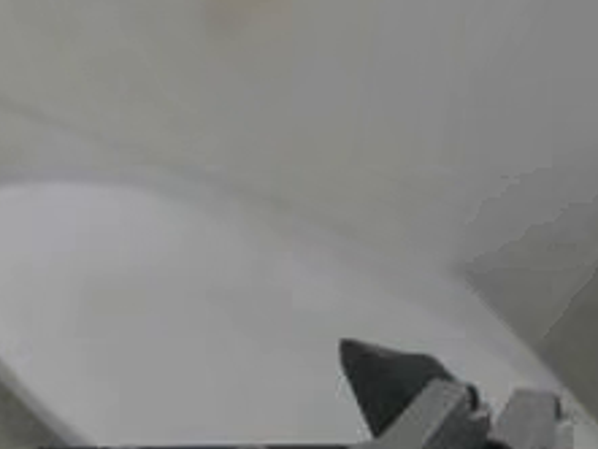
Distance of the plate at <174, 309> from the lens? 0.438m.
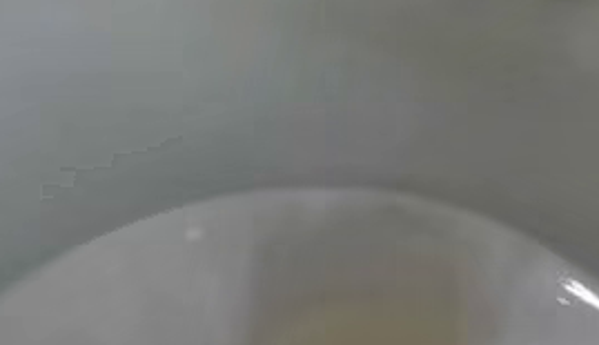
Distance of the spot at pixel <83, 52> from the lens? 0.234m.
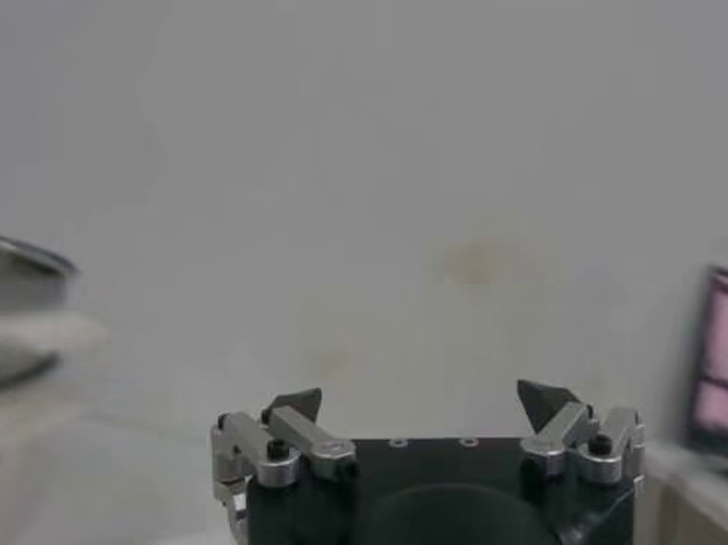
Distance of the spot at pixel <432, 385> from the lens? 0.668m.
